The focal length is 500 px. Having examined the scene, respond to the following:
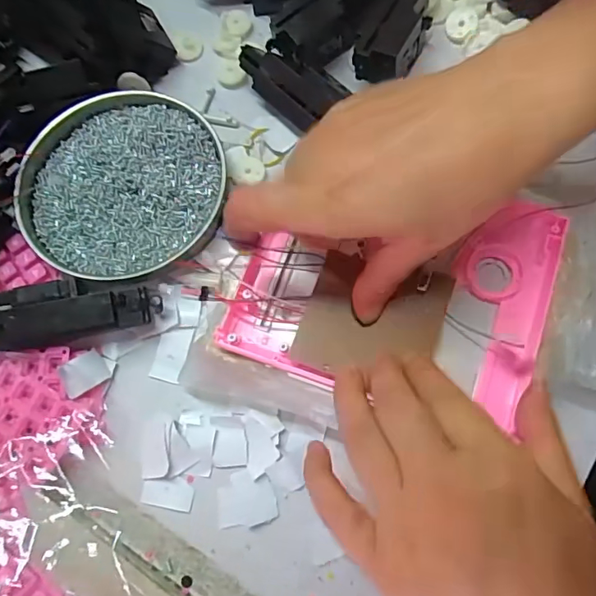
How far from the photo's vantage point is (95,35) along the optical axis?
34.1cm

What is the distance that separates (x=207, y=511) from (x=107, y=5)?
35.6 centimetres

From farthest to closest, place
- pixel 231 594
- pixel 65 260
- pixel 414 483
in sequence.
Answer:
pixel 65 260 > pixel 231 594 > pixel 414 483

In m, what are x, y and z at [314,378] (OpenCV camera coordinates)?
(0.009, 0.042, 0.263)

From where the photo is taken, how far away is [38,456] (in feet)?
0.891

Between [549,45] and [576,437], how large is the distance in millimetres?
209

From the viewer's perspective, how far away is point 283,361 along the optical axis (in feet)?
0.875

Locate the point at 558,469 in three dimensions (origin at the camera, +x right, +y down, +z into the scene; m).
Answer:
(0.110, 0.072, 0.209)

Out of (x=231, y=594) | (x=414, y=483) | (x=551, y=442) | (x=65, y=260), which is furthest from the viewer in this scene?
(x=65, y=260)

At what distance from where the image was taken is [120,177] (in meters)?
0.341

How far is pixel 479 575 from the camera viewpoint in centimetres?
17.3

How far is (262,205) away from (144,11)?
258mm

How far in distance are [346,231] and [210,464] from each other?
162 millimetres

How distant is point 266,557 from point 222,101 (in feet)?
0.997

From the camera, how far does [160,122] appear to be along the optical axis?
1.116 feet

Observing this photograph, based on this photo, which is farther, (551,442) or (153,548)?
(153,548)

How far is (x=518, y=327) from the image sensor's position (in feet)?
0.905

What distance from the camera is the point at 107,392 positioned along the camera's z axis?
12.07 inches

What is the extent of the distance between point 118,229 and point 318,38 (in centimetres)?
19.4

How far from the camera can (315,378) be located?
0.263 m

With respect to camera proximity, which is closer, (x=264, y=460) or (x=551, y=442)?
(x=551, y=442)

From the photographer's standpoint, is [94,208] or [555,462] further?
[94,208]

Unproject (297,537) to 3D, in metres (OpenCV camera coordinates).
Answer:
(0.000, 0.132, 0.274)
